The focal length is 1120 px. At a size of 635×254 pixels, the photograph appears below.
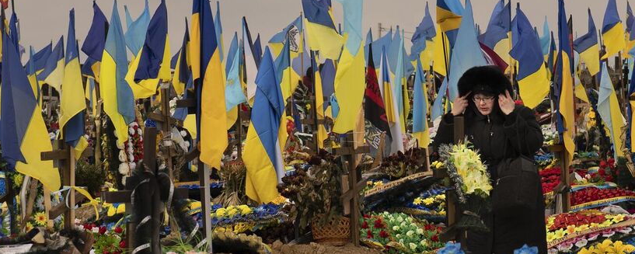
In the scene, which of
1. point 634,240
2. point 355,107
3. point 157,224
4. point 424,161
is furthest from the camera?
point 424,161

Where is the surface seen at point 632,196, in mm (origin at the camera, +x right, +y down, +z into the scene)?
(4124, 907, 14661)

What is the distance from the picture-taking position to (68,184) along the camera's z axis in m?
11.1

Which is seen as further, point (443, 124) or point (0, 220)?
point (0, 220)

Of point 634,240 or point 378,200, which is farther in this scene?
point 378,200

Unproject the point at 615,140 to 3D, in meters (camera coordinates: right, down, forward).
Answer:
(4.13, 0.18, 15.48)

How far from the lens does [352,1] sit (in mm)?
14248

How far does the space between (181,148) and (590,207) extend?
16.9 feet

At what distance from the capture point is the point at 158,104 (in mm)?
25270

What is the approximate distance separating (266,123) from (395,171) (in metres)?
4.43

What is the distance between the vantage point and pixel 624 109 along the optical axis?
65.0 ft

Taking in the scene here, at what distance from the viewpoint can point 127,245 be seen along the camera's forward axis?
9.08 metres

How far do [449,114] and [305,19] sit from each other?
7819 mm

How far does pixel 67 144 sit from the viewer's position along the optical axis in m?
12.6

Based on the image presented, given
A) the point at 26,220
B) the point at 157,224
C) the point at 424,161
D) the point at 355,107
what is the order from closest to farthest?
1. the point at 157,224
2. the point at 26,220
3. the point at 355,107
4. the point at 424,161

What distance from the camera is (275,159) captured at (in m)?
13.4

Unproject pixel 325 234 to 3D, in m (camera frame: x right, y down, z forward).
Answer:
(0.09, 1.29, 13.38)

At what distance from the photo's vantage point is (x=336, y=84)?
14454 mm

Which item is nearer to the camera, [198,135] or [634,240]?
[634,240]

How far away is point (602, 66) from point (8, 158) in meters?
8.84

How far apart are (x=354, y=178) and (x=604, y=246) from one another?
432 centimetres

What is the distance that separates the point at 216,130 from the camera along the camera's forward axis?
38.9ft

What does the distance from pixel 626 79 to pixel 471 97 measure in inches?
699
